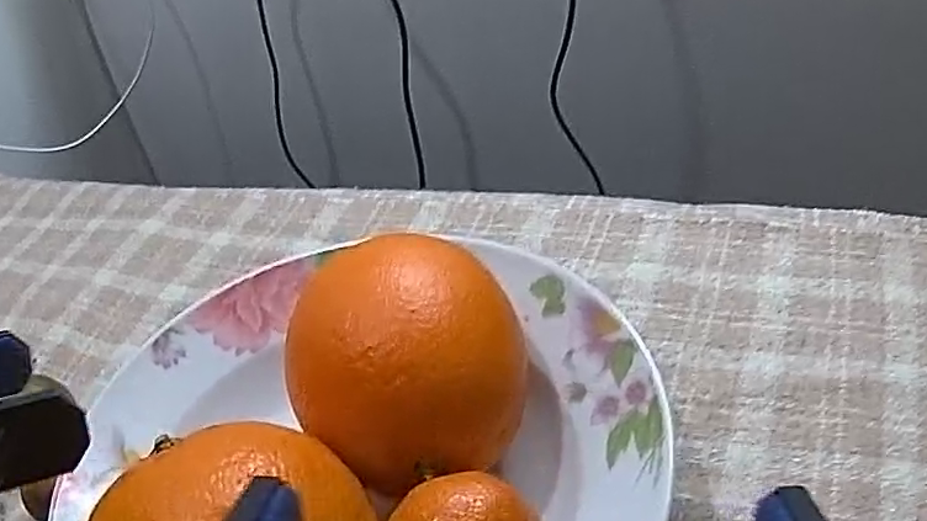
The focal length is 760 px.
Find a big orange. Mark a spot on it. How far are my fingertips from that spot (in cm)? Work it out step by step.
Where the fingertips would meet: pixel (528, 506), depth ≈ 12.9 cm
Big orange: pixel (402, 360), depth ≈ 17.4 cm
Forward = object depth − fingertip depth = 17.4 − 12.9 = 4.5 cm
Right of the fingertips ≈ -2.9 cm
Down from the fingertips ≈ -2.2 cm
Straight-line distance = √(forward² + right² + down²) = √(4.5² + (-2.9)² + (-2.2)²) = 5.8 cm
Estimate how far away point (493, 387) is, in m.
0.183
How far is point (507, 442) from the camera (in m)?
0.192
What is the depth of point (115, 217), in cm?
36.8
